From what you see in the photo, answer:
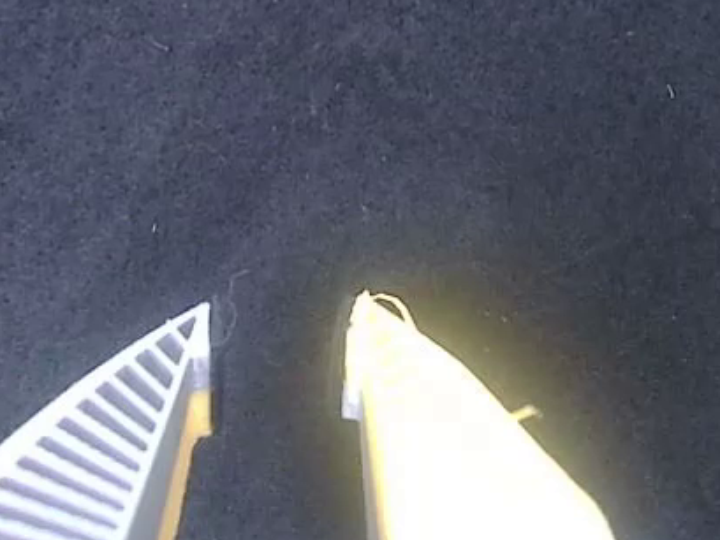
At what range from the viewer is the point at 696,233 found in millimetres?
176

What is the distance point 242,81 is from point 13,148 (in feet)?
0.15

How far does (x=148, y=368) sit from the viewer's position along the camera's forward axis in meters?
0.12

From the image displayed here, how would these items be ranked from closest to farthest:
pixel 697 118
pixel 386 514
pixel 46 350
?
pixel 386 514 → pixel 46 350 → pixel 697 118

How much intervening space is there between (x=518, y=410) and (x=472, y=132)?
0.06m

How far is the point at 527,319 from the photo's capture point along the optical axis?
0.17 m

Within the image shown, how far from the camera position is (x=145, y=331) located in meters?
0.15

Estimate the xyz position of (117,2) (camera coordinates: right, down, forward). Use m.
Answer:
(-0.048, -0.052, 0.151)

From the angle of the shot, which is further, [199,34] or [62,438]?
[199,34]

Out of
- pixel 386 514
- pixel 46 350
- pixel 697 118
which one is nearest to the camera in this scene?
pixel 386 514

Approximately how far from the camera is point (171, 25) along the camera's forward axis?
0.503ft

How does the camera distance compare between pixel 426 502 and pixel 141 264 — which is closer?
pixel 426 502

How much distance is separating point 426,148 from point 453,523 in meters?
0.09

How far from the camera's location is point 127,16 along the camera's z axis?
0.498 feet

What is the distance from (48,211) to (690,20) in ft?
0.46

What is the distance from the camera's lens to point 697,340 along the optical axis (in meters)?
0.18

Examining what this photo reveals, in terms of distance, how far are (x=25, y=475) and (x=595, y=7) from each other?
0.468ft

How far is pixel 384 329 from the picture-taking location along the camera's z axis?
0.13 meters

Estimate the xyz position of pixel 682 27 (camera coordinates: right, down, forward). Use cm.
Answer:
(6.9, -5.2, 17.5)

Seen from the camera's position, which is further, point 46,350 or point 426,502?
point 46,350

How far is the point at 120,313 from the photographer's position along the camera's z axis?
0.15 metres

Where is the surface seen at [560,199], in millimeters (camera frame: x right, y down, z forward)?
(41, -15, 169)
